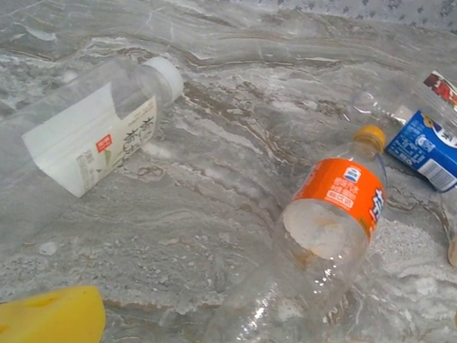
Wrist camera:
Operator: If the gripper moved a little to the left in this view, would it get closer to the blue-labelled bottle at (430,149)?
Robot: no
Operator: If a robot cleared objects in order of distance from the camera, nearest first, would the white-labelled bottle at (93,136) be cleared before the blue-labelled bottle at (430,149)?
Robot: yes
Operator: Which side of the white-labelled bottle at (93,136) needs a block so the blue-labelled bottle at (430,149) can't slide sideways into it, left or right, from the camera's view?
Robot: right
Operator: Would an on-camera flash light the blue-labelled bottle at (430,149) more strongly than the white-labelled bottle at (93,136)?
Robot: no
